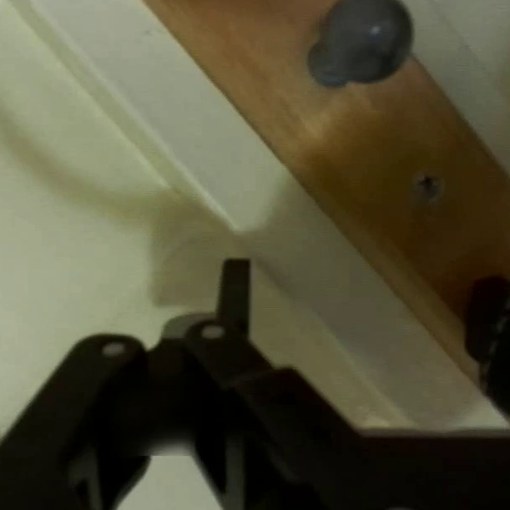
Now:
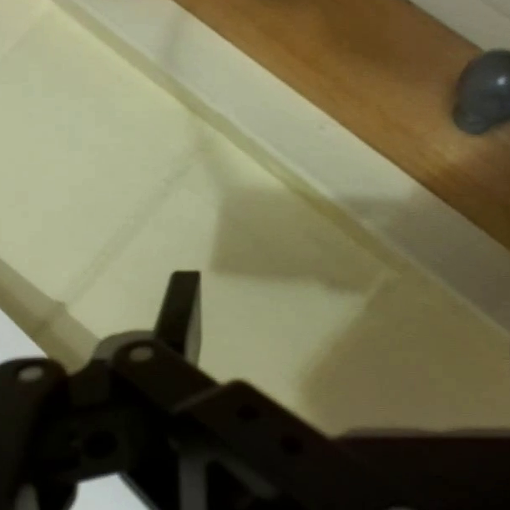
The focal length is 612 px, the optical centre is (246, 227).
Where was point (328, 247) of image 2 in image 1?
[134, 184]
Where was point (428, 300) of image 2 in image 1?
hidden
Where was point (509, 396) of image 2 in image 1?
hidden
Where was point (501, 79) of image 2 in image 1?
[375, 28]
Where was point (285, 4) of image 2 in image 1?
out of view
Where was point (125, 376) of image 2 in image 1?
on the gripper
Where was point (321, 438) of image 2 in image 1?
on the gripper
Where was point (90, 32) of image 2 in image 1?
out of view
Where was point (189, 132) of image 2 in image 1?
out of view
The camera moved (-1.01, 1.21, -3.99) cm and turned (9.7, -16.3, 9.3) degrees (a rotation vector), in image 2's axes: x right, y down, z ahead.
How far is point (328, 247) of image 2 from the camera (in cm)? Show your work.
Match in image 1: (134, 184)
Lens distortion: small
Without the rotation = (134, 184) rotated by (-9.7, 16.3, -9.3) degrees = (312, 292)
Parallax in y = 292 - 247 = 45 px
Pixels from centre = 292 - 227 = 65 px
Depth = (focal length * move down - pixels from centre * move ahead) / parallax = (612 * 1.21 - 65 * (-3.99)) / 45 = (740.52 - (-259.35)) / 45 = 999.87 / 45 = 22.2 cm
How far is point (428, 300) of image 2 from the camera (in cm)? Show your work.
Match in image 1: hidden, so can't triangulate
Estimated depth ≈ 21.3 cm
